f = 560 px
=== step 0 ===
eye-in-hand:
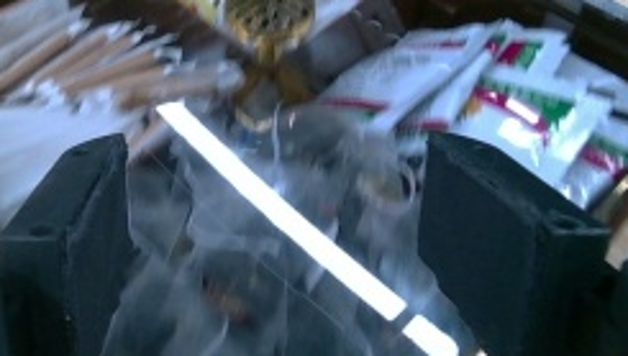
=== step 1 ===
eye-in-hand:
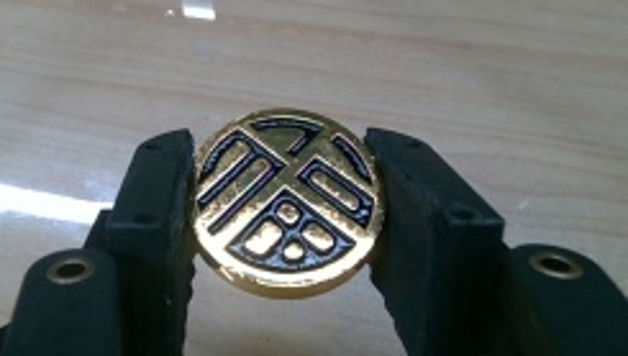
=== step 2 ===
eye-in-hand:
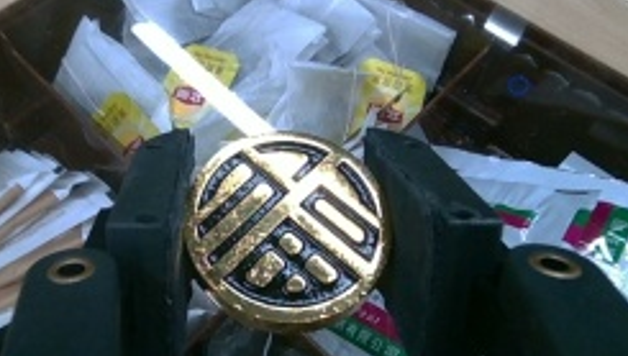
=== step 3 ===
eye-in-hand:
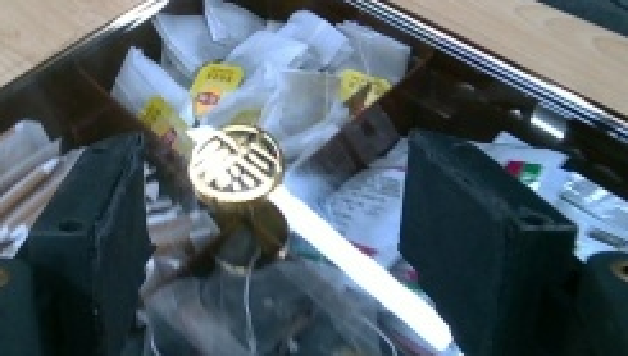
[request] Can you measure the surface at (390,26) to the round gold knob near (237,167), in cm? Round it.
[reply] 13
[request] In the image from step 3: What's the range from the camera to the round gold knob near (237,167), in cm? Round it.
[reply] 19
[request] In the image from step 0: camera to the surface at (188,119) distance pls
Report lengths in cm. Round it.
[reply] 20
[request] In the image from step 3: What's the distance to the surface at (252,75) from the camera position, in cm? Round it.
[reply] 26
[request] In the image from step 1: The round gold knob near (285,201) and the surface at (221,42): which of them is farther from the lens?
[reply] surface at (221,42)
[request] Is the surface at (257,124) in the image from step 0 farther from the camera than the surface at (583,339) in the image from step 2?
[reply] Yes.
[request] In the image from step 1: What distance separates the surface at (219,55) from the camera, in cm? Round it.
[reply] 19
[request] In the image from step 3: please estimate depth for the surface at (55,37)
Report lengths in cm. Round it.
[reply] 35
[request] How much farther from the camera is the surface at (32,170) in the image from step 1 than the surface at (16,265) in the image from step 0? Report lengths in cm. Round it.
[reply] 9
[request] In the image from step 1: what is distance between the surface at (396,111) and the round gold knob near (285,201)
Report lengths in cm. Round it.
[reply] 10
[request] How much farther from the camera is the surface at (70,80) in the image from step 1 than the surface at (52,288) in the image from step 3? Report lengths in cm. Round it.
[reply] 11
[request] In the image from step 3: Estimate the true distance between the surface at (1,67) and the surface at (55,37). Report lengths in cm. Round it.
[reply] 4
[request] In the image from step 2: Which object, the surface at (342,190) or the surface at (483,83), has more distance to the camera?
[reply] surface at (483,83)
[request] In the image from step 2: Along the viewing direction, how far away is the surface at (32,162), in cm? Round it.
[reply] 19
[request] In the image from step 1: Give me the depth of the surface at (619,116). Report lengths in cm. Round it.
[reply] 19
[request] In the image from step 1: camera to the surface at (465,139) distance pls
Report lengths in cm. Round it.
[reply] 18
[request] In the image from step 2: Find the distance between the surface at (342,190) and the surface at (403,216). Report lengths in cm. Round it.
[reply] 1
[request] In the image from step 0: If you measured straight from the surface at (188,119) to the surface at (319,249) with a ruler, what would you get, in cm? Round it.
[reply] 7
